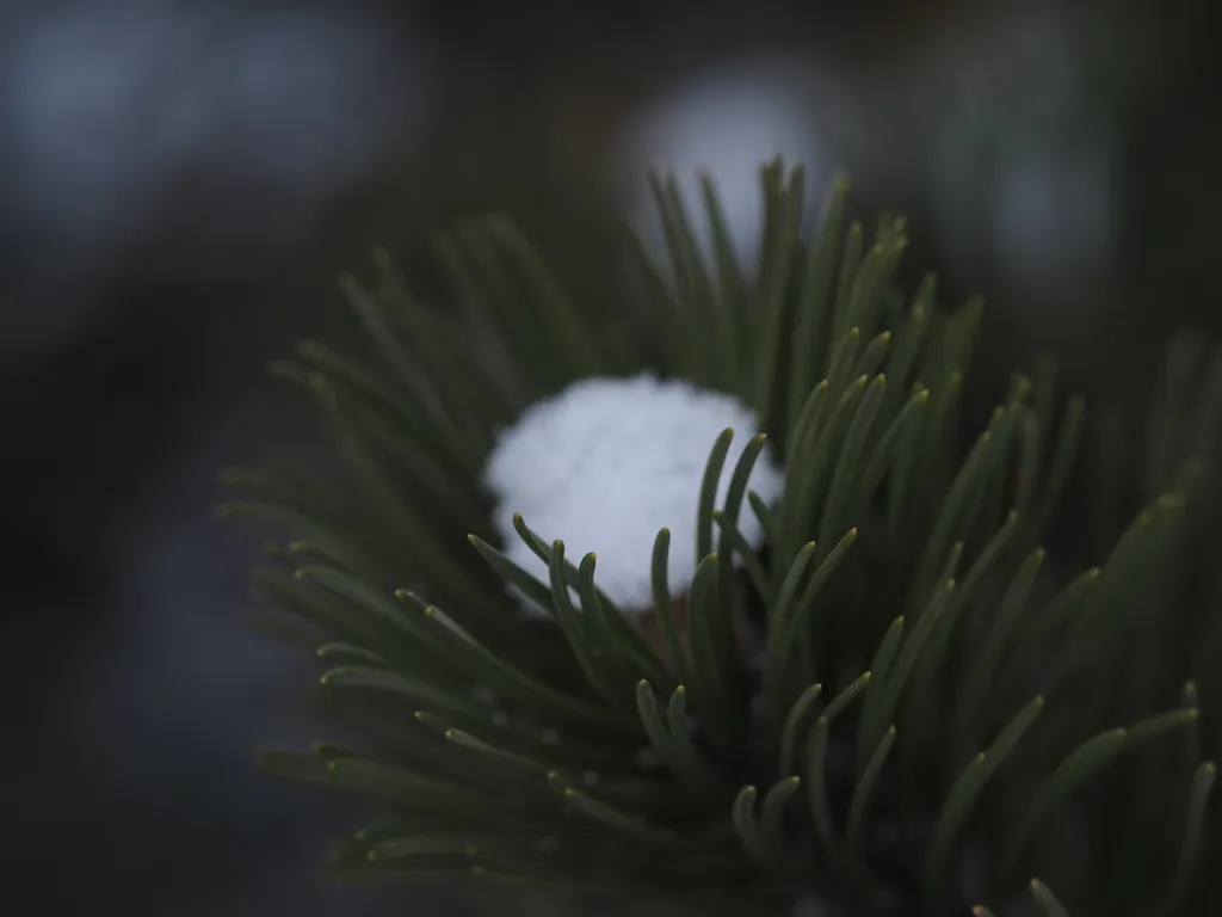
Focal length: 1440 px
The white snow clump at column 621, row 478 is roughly 2 cm across.
